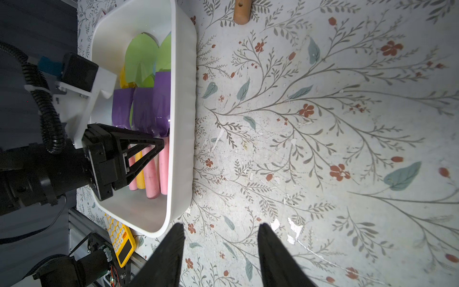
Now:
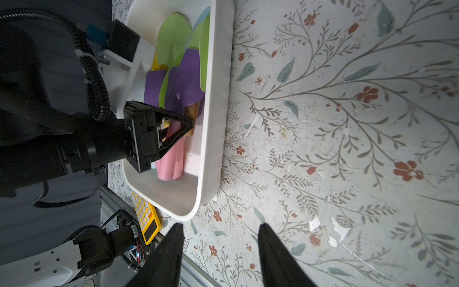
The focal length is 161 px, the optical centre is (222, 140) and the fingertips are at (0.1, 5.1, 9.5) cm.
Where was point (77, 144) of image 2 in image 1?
[29, 178]
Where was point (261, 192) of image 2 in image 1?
[230, 201]
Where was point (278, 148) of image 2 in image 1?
[241, 159]
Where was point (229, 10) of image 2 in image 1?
[190, 36]
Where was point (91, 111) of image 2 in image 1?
[46, 143]
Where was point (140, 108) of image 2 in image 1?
[99, 135]
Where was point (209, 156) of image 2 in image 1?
[178, 170]
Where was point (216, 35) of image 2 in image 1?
[177, 60]
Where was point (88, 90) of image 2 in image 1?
[41, 121]
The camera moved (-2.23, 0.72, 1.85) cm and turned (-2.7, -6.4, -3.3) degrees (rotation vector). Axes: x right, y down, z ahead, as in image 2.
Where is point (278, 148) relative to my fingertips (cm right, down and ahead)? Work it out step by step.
In image 1: (241, 159)
Lens distortion: small
Corrected for the turn = (241, 159) rotated by (2.7, 6.4, 3.3) degrees = (258, 153)
Disparity in x = 258 - 278 = -20 px
Pixels from centre = 258 - 222 = 36 px
Depth = (focal length * move right - pixels from centre * move ahead) / disparity = (161 * (-2.23) - 36 * 1.85) / (-20) = (-359.03 - 66.6) / (-20) = -425.63 / (-20) = 21.3 cm
Right of the camera: about 7.4 cm
Down from the camera: about 0.9 cm
Offset = (right, down, depth) - fingertips = (7.4, 0.9, 21.3) - (0.1, 5.1, 9.5) = (7.3, -4.2, 11.8) cm
Would the fingertips close on that exact spot? no
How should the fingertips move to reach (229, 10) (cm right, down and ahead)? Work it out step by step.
In image 1: (190, 36)
Lens distortion: small
Corrected for the turn = (190, 36) rotated by (2.7, 6.4, 3.3) degrees = (214, 25)
Disparity in x = 214 - 229 = -15 px
Pixels from centre = 214 - 222 = -8 px
Depth = (focal length * move right - pixels from centre * move ahead) / disparity = (161 * (-2.23) - (-8) * 1.85) / (-15) = (-359.03 - (-14.8)) / (-15) = -344.23 / (-15) = 22.9 cm
Right of the camera: about 1.0 cm
Down from the camera: about -17.2 cm
Offset = (right, down, depth) - fingertips = (1.0, -17.2, 22.9) - (0.1, 5.1, 9.5) = (0.9, -22.3, 13.4) cm
Would the fingertips close on that exact spot? no
